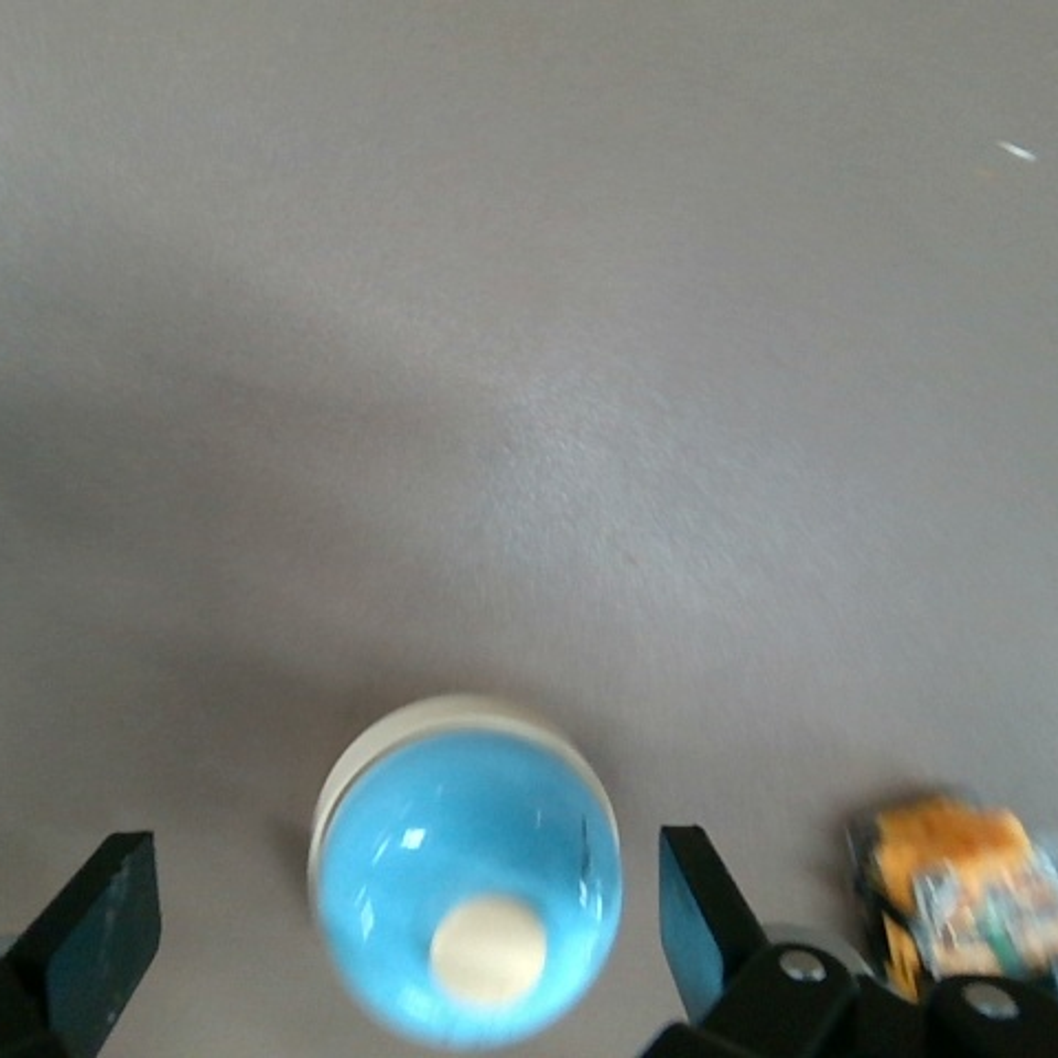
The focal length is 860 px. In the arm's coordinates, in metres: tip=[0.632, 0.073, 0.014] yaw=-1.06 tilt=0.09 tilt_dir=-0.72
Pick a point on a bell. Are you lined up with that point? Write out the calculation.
Bell: pixel (463, 884)
Going straight down, the gripper lands at: (407, 842)
Error right in the picture ≈ 0.009 m
Error up in the picture ≈ 0.002 m
Picture right, in the arm's axes = (cos(yaw), sin(yaw)) = (cos(-1.06), sin(-1.06)) = (0.489, -0.872)
Picture up, in the arm's axes = (-sin(yaw), cos(yaw)) = (0.872, 0.489)
Move = error right × picture right + error up × picture up = 0.009 × (0.489, -0.872) + 0.002 × (0.872, 0.489) = (0.006, -0.007) m
New position = tip + move = (0.632, 0.073) + (0.006, -0.007) = (0.638, 0.066) m
Distance to move = √(0.006² + (-0.007)²) = 0.009 m
Lined up (within 0.02 m)? 0.009 < 0.02, so yes
